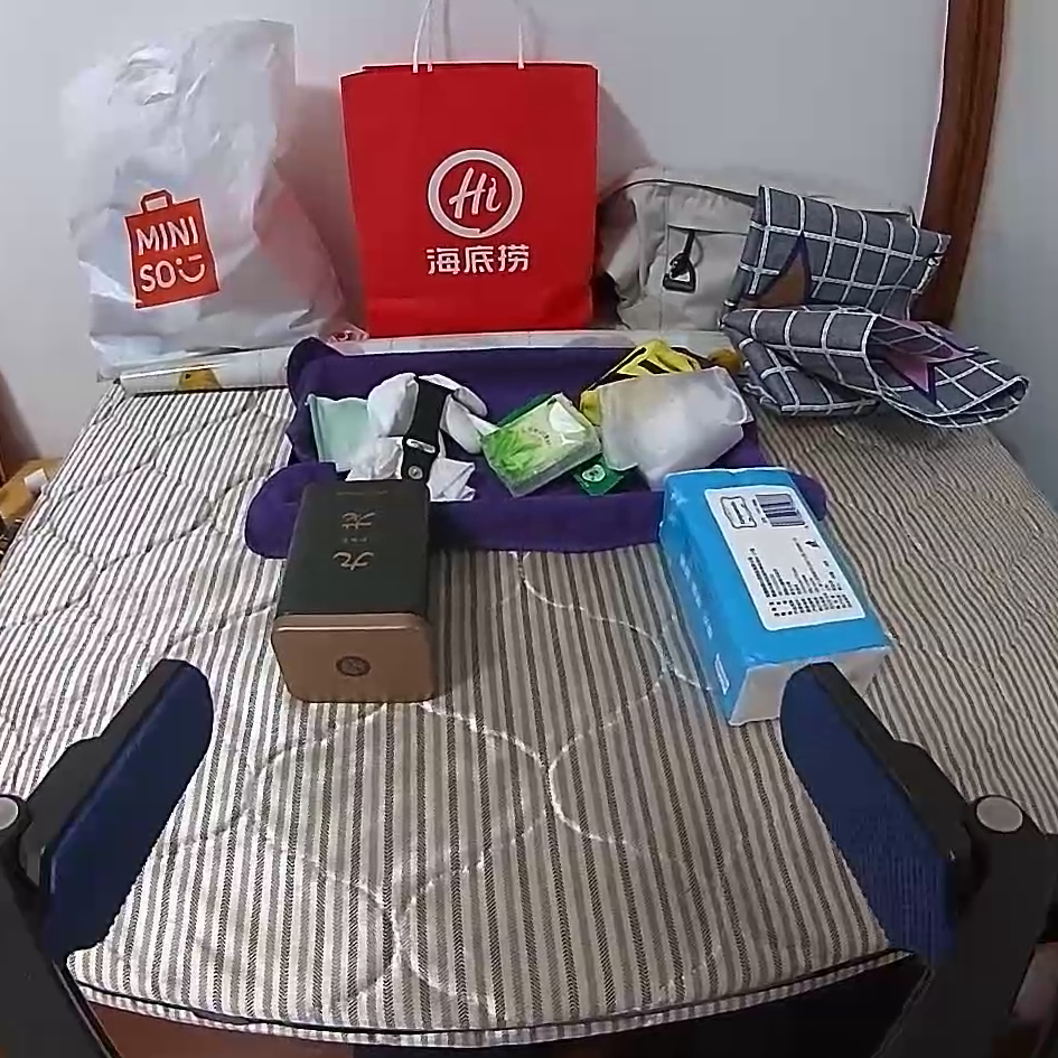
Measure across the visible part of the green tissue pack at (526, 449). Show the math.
Physical size ≈ 7.9 cm
Endpoints: (489, 468), (587, 418)
Size in pixels = √((587 − 489)² + (468 − 418)²) = 110 px
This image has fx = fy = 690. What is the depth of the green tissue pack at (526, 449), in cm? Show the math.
Distance = focal length × physical size / size in pixels = 690 × 7.9 / 110 = 49.6 cm
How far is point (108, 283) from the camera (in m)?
0.560
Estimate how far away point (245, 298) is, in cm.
57.9
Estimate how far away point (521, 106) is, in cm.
54.5
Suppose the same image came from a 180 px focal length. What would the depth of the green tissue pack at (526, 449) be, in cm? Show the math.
Distance = focal length × physical size / size in pixels = 180 × 7.9 / 110 = 12.9 cm
